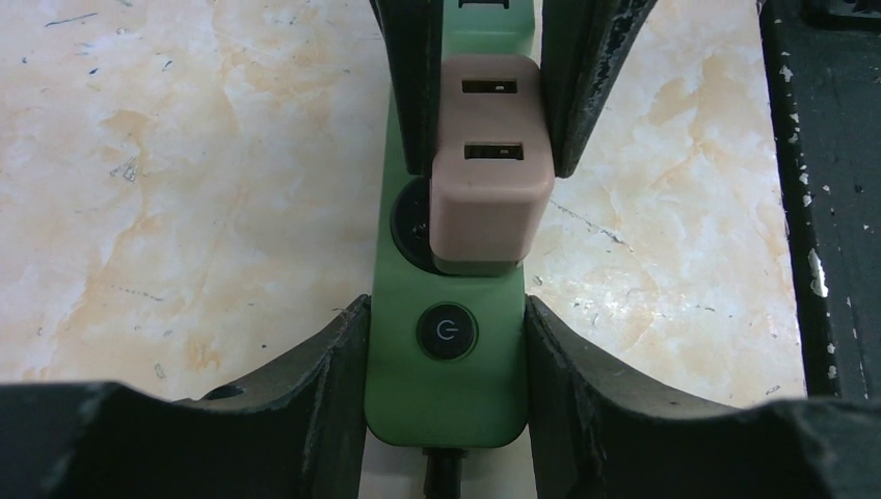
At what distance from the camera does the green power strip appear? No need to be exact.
5 inches
